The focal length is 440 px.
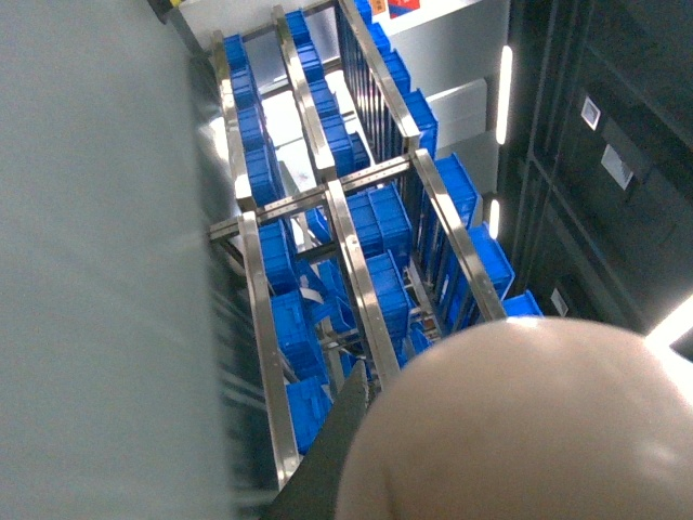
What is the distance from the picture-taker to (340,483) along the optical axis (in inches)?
3.27

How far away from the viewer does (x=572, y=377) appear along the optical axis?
73mm

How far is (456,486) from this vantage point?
0.067 metres

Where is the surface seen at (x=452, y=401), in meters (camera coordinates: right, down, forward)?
(0.017, 0.024, 0.077)

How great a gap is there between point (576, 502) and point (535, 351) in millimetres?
25

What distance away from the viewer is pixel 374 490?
0.247 ft

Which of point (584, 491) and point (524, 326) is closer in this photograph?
point (584, 491)

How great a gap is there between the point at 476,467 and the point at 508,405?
0.012 meters

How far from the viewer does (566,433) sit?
0.067m

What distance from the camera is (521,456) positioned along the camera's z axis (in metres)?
0.067

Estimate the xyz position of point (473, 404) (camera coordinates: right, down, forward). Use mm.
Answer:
(20, 24, 75)

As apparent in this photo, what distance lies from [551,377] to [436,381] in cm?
2.0

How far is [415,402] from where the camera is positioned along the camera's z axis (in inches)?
3.17

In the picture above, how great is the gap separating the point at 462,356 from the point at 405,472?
0.024m

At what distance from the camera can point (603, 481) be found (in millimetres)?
62

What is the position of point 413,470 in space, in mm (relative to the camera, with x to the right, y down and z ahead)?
(10, 34, 73)

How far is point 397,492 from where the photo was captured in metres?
0.072

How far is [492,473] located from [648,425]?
0.081 ft
